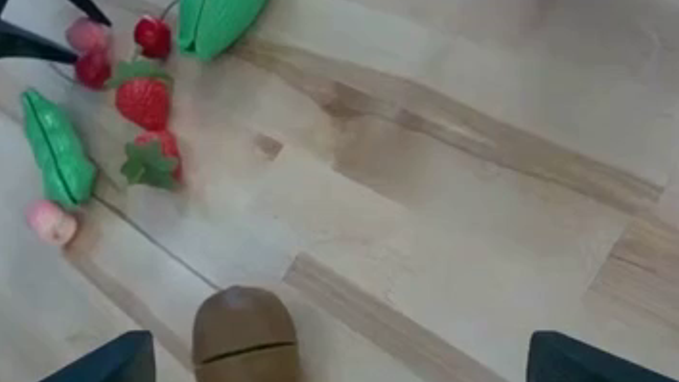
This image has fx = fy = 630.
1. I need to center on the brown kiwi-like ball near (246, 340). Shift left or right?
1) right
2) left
2
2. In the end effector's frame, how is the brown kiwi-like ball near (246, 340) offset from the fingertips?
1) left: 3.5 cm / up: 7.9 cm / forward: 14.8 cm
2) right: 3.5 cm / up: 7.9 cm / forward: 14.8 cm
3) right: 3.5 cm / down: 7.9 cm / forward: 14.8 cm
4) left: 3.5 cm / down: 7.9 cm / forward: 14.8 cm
4
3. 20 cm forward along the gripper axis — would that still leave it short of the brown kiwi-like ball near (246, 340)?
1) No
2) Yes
1
